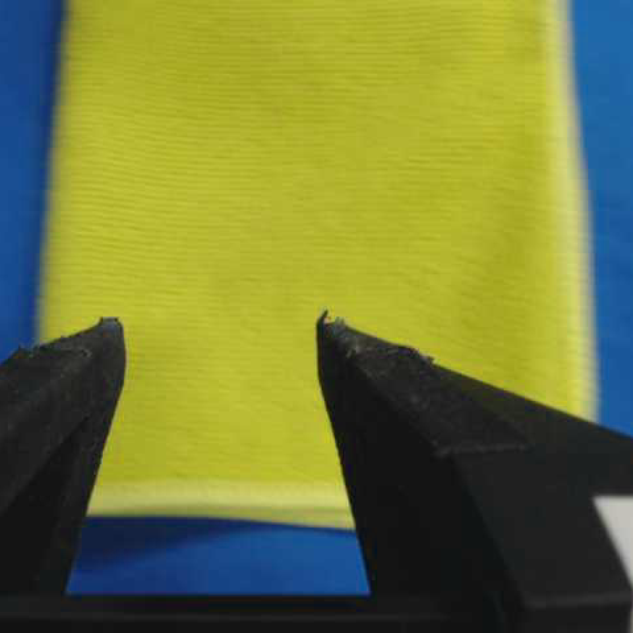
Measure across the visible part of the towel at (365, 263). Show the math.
True size ~ 14.5 cm
Edges: (42, 263), (587, 263)
Size in the image = 587 - 42 = 545 px
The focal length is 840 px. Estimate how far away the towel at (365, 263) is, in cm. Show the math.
Distance from the camera = focal length * true size / size in the image = 840 * 14.5 / 545 = 22.3 cm
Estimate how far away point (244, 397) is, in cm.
21.2
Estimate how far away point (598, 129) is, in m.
0.24
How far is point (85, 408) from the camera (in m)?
0.14
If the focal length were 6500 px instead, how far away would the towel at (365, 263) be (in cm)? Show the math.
Distance from the camera = focal length * true size / size in the image = 6500 * 14.5 / 545 = 172.9 cm
